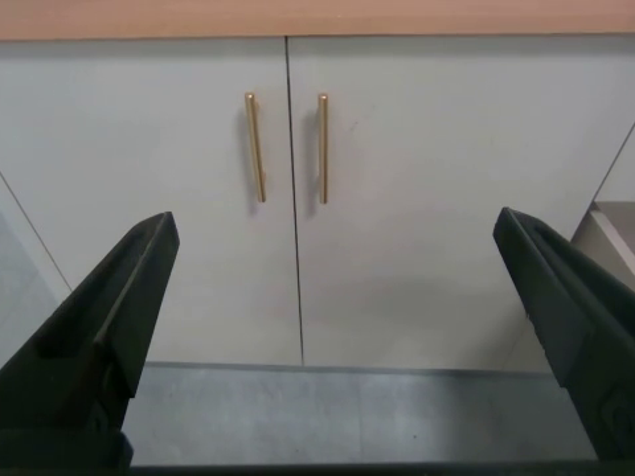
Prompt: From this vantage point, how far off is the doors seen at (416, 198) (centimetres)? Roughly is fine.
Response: 58

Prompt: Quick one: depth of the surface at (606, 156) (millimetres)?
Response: 537

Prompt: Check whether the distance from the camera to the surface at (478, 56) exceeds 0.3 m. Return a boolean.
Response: true

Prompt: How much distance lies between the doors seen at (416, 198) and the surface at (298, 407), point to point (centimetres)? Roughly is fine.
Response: 55

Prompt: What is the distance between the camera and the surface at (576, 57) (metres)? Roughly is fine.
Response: 0.45

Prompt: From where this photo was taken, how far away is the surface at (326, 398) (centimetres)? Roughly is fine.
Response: 92

